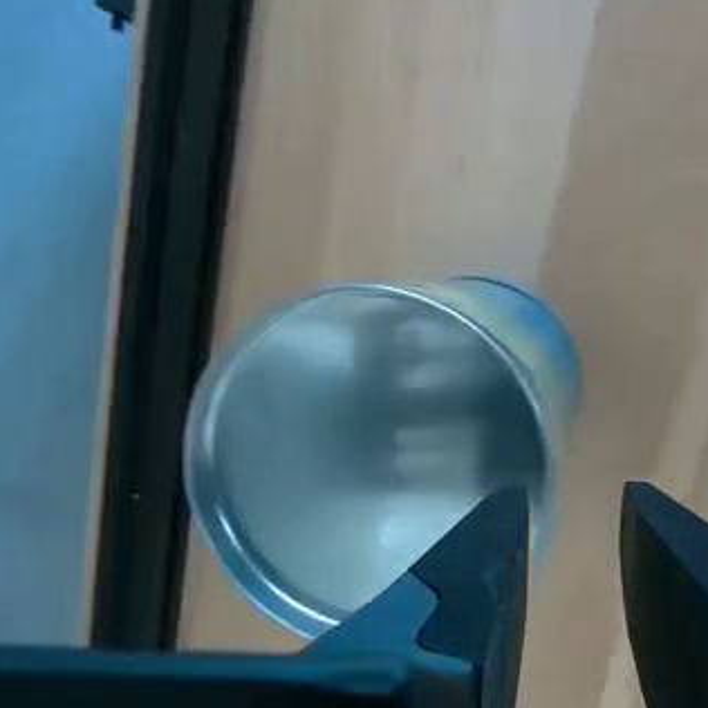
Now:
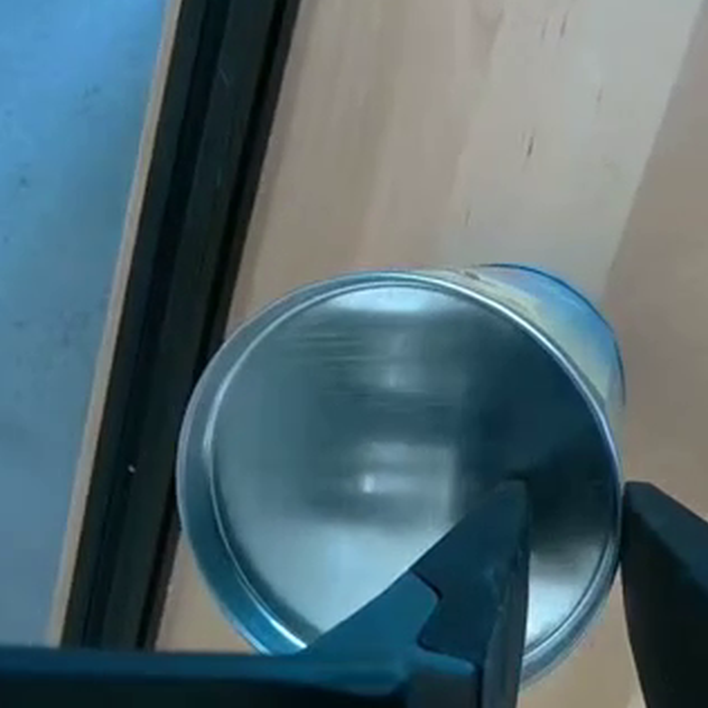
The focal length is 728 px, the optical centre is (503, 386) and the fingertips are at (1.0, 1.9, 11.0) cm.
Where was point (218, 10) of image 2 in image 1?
[176, 64]
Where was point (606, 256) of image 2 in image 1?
[537, 251]
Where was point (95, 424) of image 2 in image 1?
[100, 457]
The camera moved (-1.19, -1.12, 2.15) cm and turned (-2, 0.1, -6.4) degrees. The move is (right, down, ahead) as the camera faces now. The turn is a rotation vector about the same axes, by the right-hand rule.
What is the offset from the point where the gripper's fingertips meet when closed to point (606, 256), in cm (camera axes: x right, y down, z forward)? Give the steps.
Match in image 1: (537, 251)
Lens distortion: small
Without the rotation = (537, 251) rotated by (2, -0.1, 6.4) degrees = (552, 229)
Shift in x = 552 - 606 = -54 px
Pixels from centre = 552 - 503 = 49 px
Depth = (focal length · move right - pixels from centre · move ahead) / shift = (728 · (-1.19) - 49 · 2.15) / (-54) = (-866.32 - 105.35) / (-54) = -971.67 / (-54) = 18.0 cm
Right of the camera = (x - centre x) · depth / focal length = (606 - 503) · 18.0 / 728 = 2.5 cm
Down from the camera = (y - centre y) · depth / focal length = (256 - 386) · 18.0 / 728 = -3.2 cm
Offset = (right, down, depth) - fingertips = (2.5, -3.2, 18.0) - (1.0, 1.9, 11.0) = (1.5, -5.1, 7.0) cm
Between the fingers? no
